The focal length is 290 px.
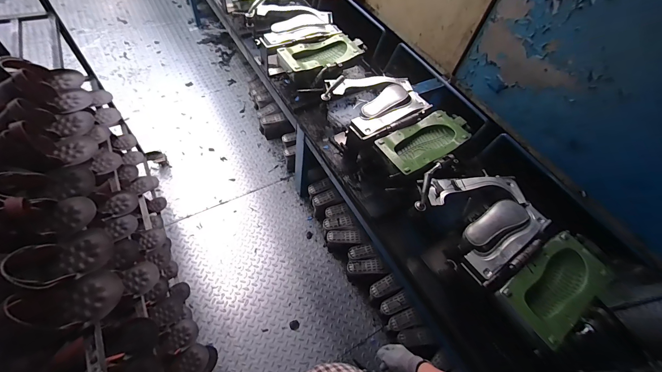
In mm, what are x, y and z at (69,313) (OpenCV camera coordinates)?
(-472, 230, 528)

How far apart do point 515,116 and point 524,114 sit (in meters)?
0.049

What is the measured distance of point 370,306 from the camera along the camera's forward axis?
155.2cm

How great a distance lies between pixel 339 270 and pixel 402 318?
1.368 feet

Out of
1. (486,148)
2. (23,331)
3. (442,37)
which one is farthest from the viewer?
(442,37)

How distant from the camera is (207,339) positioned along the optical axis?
4.456ft

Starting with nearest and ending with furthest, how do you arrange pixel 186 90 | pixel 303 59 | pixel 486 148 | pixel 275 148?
1. pixel 486 148
2. pixel 303 59
3. pixel 275 148
4. pixel 186 90

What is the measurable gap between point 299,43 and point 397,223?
0.923 meters

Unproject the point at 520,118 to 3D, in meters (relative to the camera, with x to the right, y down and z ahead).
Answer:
(1.036, -0.366, 1.595)

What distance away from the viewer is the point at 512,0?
1.408 meters

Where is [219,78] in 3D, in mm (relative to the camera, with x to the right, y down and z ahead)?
(-907, -878, 2380)

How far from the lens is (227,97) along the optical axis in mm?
2262

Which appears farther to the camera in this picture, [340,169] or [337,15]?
[337,15]

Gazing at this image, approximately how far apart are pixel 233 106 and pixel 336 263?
1.408m

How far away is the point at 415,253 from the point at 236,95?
6.234ft

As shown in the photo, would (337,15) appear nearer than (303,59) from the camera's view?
No

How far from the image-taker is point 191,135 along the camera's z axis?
2.015m

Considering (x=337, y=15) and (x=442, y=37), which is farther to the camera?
(x=442, y=37)

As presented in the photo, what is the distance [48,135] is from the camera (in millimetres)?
706

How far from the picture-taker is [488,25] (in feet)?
5.072

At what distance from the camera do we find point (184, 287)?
131.8 cm

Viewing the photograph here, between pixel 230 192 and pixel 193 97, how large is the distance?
942 millimetres

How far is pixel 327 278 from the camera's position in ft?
5.280
